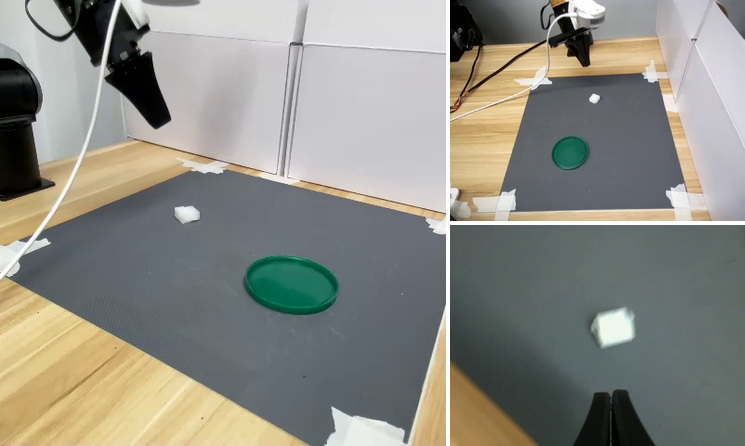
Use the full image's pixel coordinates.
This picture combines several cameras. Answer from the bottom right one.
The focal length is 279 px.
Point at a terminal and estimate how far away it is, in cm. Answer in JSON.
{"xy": [613, 327], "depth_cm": 20.9}
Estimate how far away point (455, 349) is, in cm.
21.1
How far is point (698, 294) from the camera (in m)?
0.227
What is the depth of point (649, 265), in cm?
22.4
